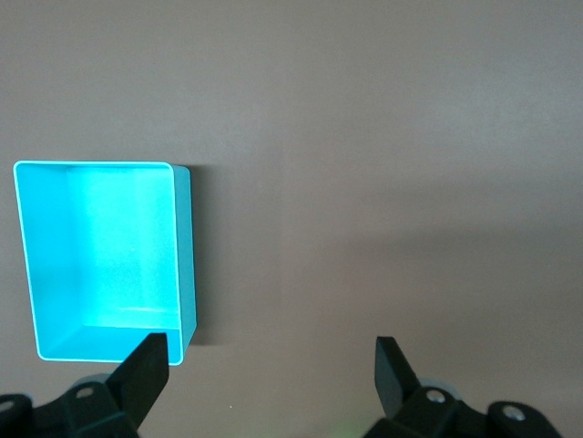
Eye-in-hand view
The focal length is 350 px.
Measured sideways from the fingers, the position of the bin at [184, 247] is 17.1cm to the left.
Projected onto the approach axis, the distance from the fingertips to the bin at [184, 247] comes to 41.6cm.
